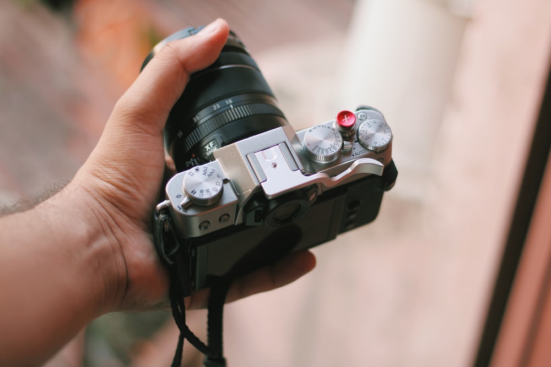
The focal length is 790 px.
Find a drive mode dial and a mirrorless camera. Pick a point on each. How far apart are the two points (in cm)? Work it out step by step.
Drive mode dial: at (202, 186), depth ≈ 36.2 cm
Mirrorless camera: at (263, 171), depth ≈ 36.5 cm
Difference across the image ≈ 2.9 cm
Depth difference = 36.5 - 36.2 = 0.3 cm
Distance = √(difference across the image² + depth difference²) = √(2.9² + 0.3²) = 2.9 cm
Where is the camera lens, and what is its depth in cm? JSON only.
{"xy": [219, 105], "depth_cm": 40.6}
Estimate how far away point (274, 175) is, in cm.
36.5
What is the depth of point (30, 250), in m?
0.349
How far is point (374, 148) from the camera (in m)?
0.386
